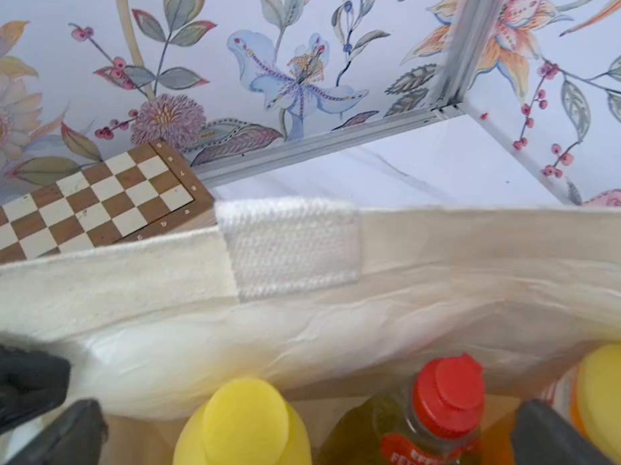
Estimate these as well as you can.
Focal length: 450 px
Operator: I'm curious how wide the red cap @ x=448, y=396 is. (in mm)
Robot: About 30 millimetres across.
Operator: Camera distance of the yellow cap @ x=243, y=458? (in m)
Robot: I'd say 0.132 metres.
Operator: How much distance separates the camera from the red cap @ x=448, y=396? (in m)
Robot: The red cap @ x=448, y=396 sits about 0.190 metres away.
